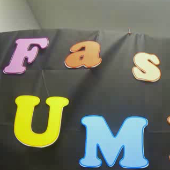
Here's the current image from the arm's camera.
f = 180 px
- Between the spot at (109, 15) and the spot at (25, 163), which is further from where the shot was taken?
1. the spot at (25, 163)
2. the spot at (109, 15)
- 2.
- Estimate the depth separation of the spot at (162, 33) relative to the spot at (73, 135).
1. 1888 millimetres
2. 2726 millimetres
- 1.
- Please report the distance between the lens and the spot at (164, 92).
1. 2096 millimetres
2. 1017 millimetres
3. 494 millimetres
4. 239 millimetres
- 2.
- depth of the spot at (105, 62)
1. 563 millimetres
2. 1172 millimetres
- 2.
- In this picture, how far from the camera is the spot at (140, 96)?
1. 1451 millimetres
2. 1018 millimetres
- 2.
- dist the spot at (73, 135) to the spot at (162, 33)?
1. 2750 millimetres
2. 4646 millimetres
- 1.
